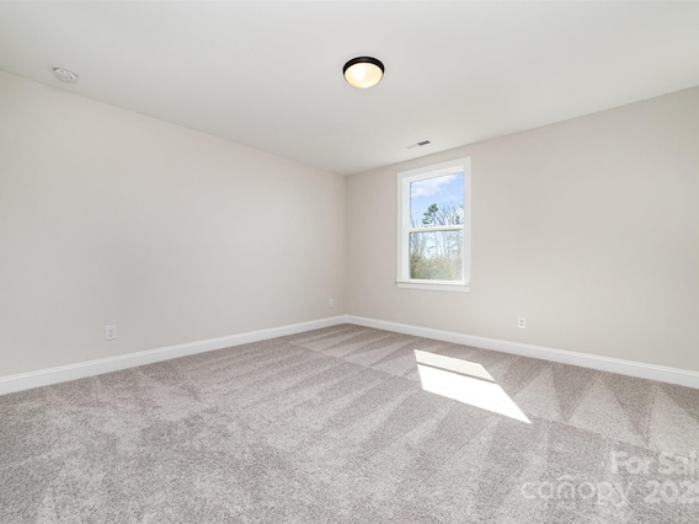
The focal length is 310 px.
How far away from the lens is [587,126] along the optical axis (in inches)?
122

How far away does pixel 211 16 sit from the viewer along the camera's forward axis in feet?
6.12

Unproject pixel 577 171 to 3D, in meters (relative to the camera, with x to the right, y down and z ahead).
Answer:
(2.30, -0.91, 3.17)

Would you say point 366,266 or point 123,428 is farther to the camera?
point 366,266

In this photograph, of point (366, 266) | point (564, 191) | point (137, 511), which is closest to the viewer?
point (137, 511)

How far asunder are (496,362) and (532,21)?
2.85m

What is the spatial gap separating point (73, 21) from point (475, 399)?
147 inches

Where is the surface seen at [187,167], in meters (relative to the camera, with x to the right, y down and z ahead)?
(-1.80, -1.04, 3.40)

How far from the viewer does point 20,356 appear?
242cm

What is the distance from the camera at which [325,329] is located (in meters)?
4.77

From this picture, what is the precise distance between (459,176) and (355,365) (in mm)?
2761

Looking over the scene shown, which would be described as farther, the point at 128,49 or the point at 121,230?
the point at 121,230

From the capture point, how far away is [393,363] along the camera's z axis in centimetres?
319

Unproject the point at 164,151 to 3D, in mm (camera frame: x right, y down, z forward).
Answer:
(-1955, -1157, 3224)

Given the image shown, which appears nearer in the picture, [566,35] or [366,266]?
[566,35]

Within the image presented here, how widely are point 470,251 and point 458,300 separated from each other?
0.65 metres

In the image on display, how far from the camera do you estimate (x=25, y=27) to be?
6.41 feet

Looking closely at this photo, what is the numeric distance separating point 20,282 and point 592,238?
5.08 metres

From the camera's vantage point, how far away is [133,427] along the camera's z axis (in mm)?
1908

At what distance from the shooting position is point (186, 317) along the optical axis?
339 centimetres

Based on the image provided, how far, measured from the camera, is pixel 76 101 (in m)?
2.70

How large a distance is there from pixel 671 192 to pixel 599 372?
5.60ft

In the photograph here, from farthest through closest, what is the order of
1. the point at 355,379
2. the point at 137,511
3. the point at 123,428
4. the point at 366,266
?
1. the point at 366,266
2. the point at 355,379
3. the point at 123,428
4. the point at 137,511
